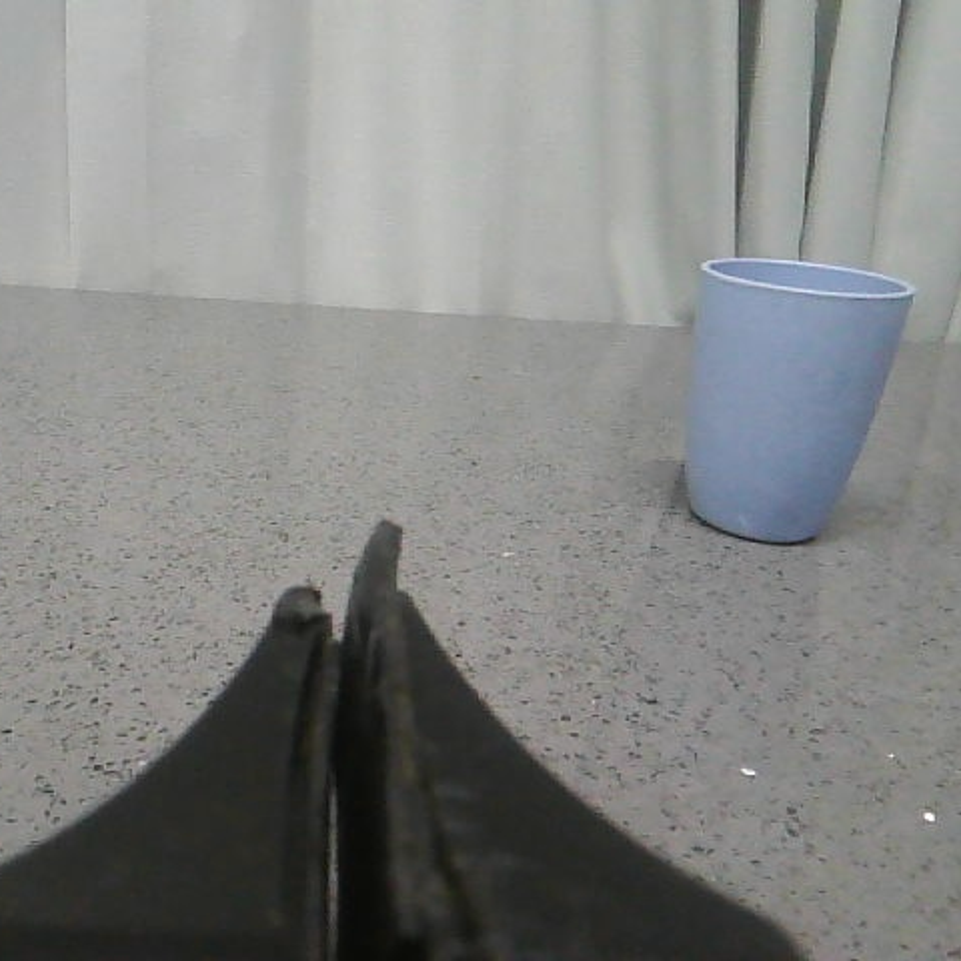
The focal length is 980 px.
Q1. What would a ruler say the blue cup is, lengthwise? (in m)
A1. about 0.122 m

